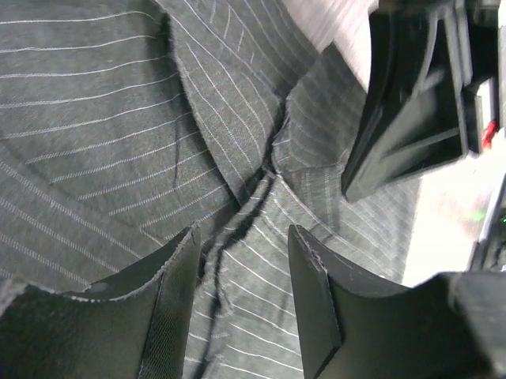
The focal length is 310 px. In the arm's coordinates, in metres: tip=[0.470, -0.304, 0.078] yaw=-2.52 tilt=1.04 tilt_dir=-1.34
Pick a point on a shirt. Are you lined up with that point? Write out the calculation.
Shirt: pixel (159, 116)
Going straight down, the gripper lands at: (206, 224)
Error right in the image ≈ -0.029 m
Error up in the image ≈ 0.060 m
Image right, in the arm's axes = (cos(yaw), sin(yaw)) = (cos(-2.52), sin(-2.52)) = (-0.813, -0.582)
Image up, in the arm's axes = (-sin(yaw), cos(yaw)) = (0.582, -0.813)
Move = error right × image right + error up × image up = -0.029 × (-0.813, -0.582) + 0.060 × (0.582, -0.813) = (0.058, -0.032) m
Target = tip + move = (0.470, -0.304) + (0.058, -0.032) = (0.528, -0.336) m
Distance to move = √(0.058² + (-0.032)²) = 0.066 m
Lined up (within 0.02 m)? 0.066 ≥ 0.02, so no
